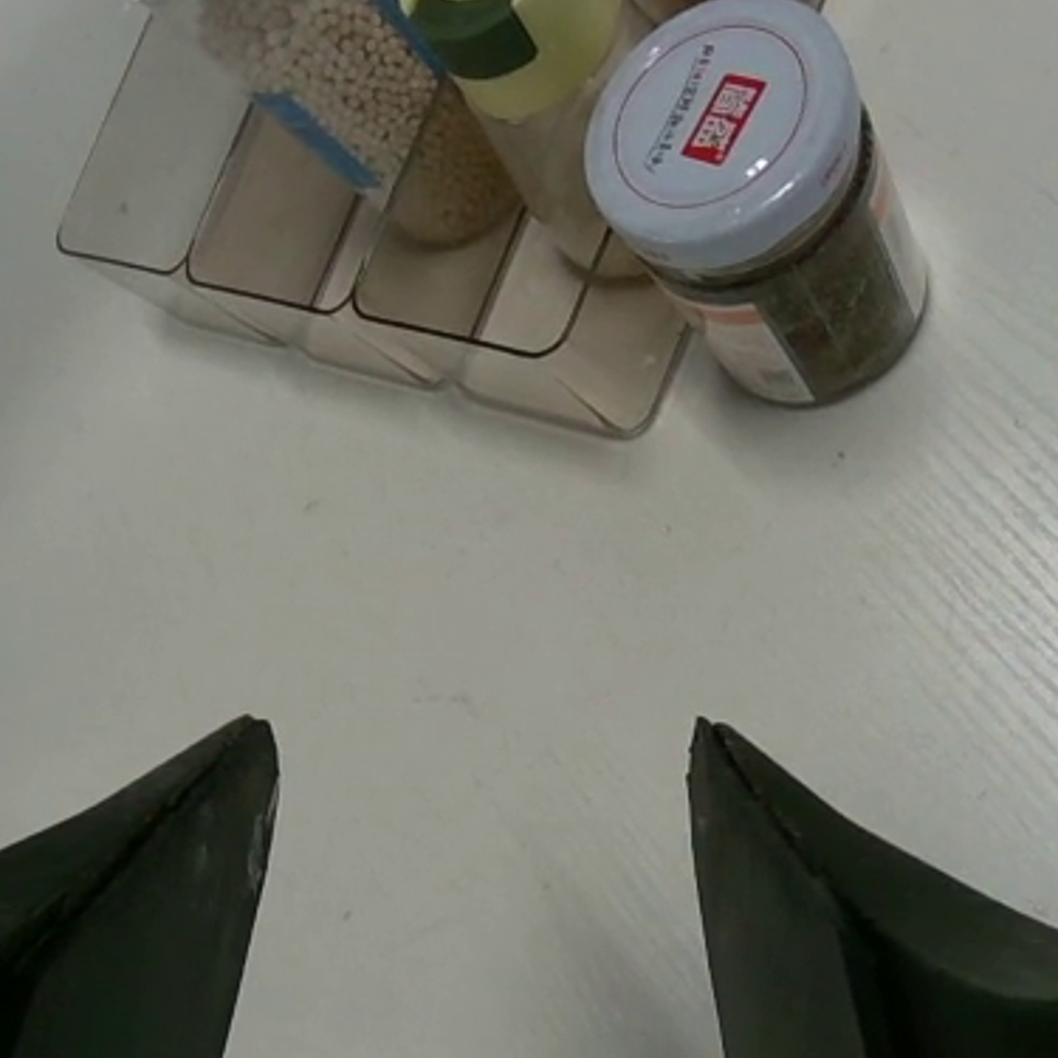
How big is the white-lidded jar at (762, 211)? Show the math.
Real size ≈ 10.4 cm
Edges: (669, 24), (851, 387)
Size in the image = sqrt((851 - 669)^2 + (387 - 24)^2) = 406 px
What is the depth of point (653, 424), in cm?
34.0
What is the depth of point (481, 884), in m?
0.334
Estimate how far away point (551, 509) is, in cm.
35.0
